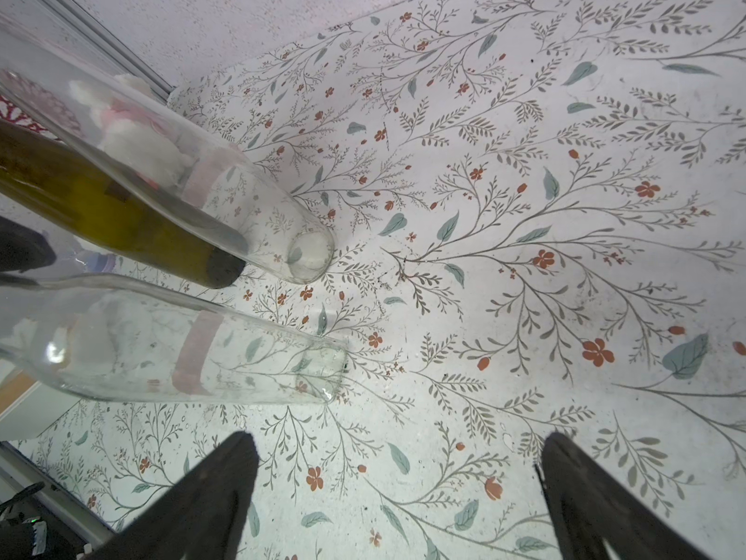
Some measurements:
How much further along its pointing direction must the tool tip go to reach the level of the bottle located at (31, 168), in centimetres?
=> 19.7 cm
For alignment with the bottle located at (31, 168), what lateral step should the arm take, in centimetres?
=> Left by 30.0 cm
